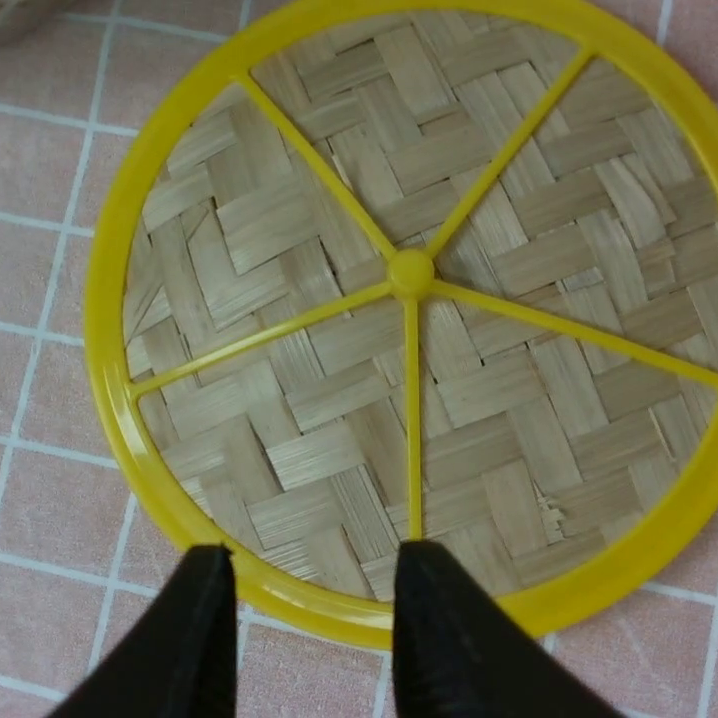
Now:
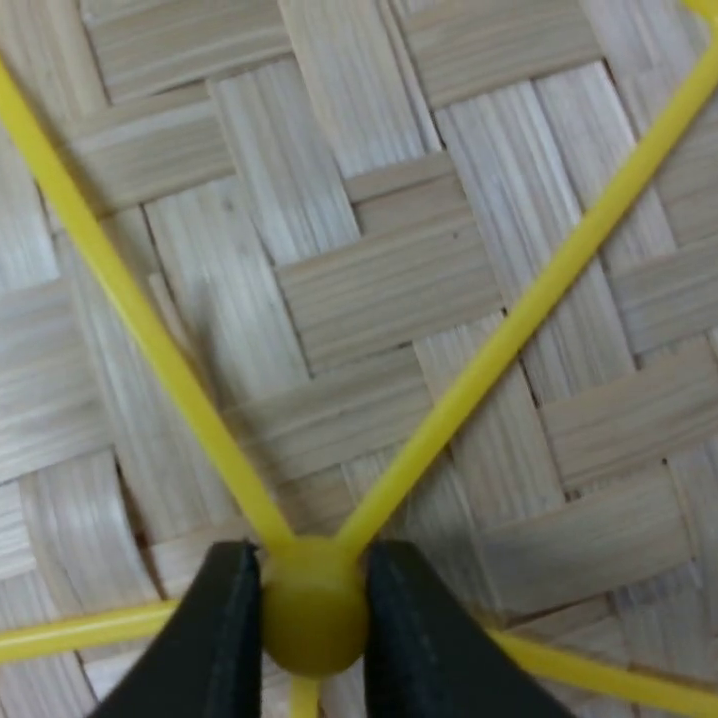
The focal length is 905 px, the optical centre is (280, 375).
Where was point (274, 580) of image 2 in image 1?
moved
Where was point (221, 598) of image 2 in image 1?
on the gripper
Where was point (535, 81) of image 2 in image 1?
moved
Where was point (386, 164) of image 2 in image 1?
moved
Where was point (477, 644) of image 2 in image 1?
on the gripper
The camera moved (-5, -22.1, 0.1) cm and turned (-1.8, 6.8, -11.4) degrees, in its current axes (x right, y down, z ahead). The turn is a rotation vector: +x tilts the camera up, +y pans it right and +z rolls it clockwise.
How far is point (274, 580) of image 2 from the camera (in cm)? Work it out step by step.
In image 1: it moved, so can't triangulate
Estimated depth ≈ 11.2 cm
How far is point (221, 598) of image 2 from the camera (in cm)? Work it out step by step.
In image 1: it moves with the camera, so can't triangulate
Estimated depth ≈ 9.8 cm
